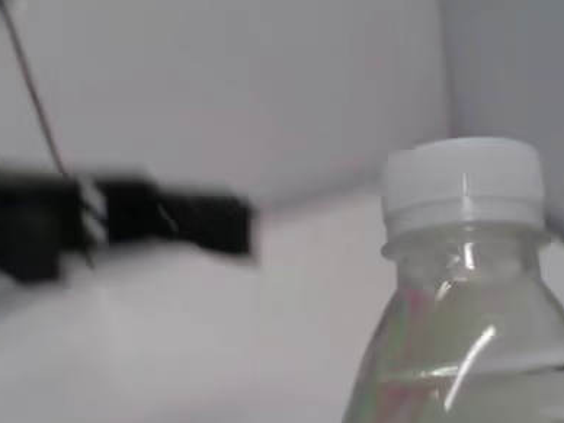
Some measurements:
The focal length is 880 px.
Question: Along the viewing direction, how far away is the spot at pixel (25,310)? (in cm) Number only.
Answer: 77.3

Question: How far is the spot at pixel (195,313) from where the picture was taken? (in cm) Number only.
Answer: 71.7

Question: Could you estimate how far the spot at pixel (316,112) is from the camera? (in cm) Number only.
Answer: 81.0

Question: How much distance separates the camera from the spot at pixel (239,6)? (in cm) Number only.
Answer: 75.2

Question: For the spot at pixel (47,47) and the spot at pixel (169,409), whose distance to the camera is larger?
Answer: spot at pixel (47,47)

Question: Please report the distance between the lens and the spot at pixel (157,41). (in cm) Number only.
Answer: 73.9

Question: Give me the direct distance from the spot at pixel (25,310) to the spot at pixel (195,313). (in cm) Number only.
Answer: 16.6

